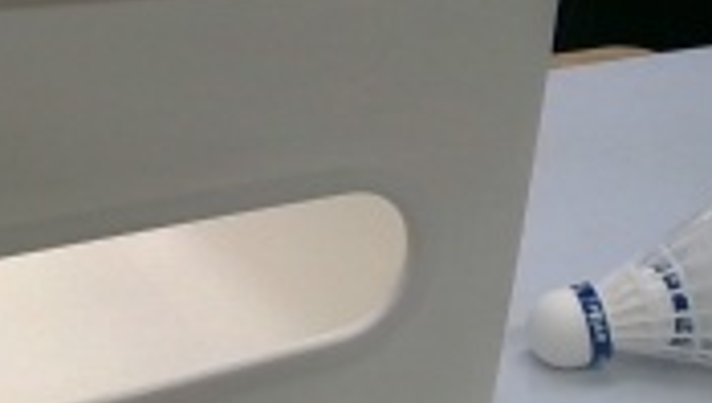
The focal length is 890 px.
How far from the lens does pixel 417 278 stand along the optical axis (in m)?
0.153

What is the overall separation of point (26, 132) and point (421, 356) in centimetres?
8.5

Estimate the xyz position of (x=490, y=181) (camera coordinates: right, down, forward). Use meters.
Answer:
(0.022, -0.003, 0.156)

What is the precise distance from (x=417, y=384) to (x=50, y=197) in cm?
8.2

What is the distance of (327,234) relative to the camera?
26.6cm

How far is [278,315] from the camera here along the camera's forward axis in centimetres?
29.0

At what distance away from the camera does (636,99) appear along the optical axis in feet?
1.940

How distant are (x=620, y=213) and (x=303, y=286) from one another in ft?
0.645

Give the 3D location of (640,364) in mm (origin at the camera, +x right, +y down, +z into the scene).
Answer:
(93, 54, 303)

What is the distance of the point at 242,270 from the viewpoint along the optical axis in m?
0.314

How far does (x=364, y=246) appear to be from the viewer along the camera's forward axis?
247 mm

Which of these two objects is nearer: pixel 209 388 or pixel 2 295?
pixel 209 388

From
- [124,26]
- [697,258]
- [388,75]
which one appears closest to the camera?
[124,26]

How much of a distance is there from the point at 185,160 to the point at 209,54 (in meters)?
0.015

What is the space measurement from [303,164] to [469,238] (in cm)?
4.1

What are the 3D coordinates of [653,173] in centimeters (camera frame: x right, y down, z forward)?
(14.9, -1.4, 46.8)

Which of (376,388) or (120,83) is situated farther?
(376,388)

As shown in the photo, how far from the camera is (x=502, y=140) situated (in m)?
0.153

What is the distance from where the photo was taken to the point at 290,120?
0.126m

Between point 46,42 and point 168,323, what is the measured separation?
20.5cm

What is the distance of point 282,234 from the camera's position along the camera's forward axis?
291 millimetres

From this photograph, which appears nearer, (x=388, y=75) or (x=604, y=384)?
(x=388, y=75)

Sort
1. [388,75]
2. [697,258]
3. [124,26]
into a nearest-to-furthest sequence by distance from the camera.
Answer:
[124,26] → [388,75] → [697,258]
